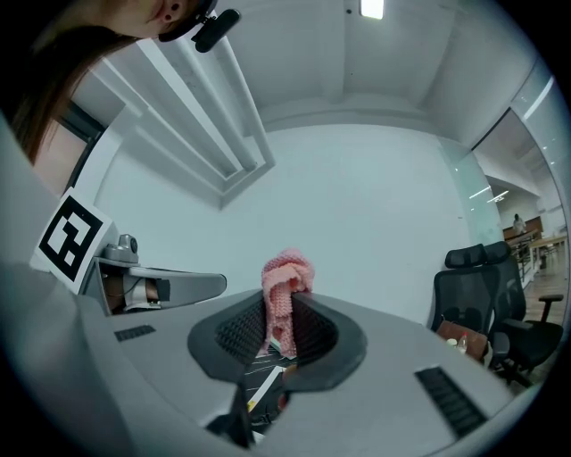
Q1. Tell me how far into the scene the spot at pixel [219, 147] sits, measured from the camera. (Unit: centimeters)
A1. Roughly 101.9cm from the viewpoint.

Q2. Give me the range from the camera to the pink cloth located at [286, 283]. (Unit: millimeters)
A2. The depth is 92mm.

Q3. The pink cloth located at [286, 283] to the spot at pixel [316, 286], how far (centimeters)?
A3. Looks like 90.4cm.

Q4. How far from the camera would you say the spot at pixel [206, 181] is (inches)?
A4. Somewhere near 41.8in.

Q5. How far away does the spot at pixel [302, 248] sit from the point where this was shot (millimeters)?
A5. Depth: 965mm.

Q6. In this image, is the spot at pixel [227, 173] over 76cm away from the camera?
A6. Yes

